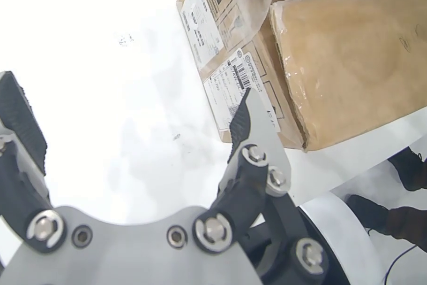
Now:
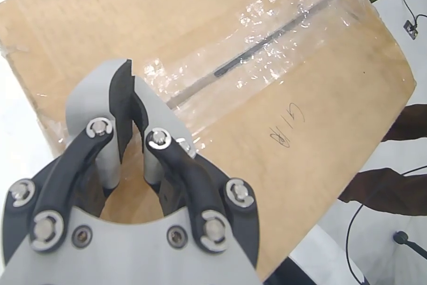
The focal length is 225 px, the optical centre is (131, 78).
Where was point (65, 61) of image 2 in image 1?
out of view
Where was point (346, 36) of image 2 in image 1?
out of view
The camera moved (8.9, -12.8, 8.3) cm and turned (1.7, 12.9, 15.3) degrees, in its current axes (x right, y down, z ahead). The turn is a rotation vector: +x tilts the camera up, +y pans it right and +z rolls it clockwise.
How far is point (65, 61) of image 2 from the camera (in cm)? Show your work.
Same point in image 1: out of view, so can't triangulate
Depth ≈ 14.5 cm
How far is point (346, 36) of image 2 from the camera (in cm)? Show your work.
Same point in image 1: out of view, so can't triangulate
Depth ≈ 18.8 cm
